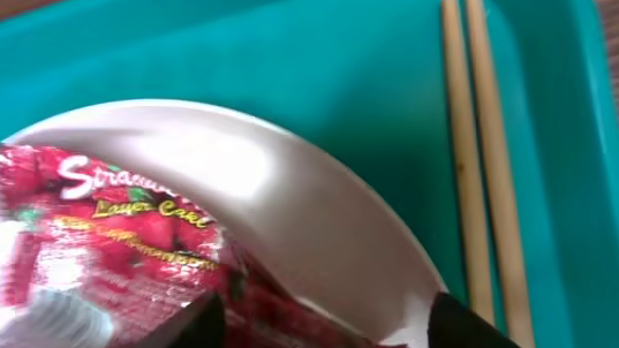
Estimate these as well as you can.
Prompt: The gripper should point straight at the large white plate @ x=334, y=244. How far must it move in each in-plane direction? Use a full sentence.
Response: The sideways and vertical offset from the gripper's axis to the large white plate is 3 mm right and 7 mm up.

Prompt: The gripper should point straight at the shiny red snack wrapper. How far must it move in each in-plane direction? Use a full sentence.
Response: The sideways and vertical offset from the gripper's axis to the shiny red snack wrapper is 60 mm left and 4 mm up.

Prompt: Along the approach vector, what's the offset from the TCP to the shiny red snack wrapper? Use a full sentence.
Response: Along the gripper's pointing direction, the shiny red snack wrapper lies ahead of the fingertips by 19 mm.

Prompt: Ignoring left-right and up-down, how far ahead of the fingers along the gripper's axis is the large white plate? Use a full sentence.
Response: The gripper's remaining advance to be level with the large white plate is 20 mm.

